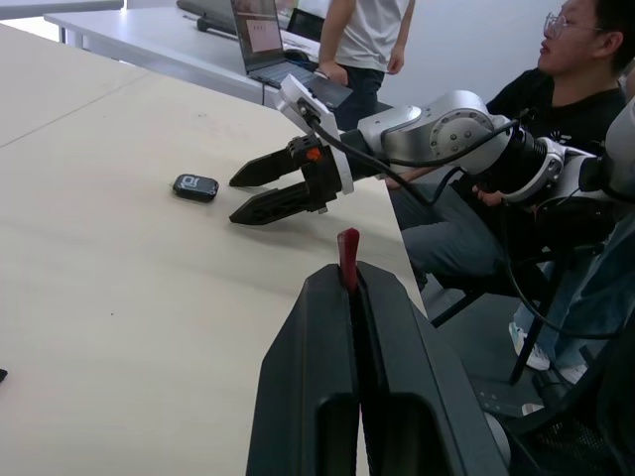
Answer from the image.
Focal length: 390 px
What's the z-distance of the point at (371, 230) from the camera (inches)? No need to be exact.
17 in

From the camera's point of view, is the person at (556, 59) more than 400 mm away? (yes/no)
yes

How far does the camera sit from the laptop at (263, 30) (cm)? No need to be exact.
109 cm

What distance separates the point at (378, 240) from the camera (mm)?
412 mm

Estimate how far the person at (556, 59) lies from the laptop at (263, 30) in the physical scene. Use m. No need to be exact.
0.77 m

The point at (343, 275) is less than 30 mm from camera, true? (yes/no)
no

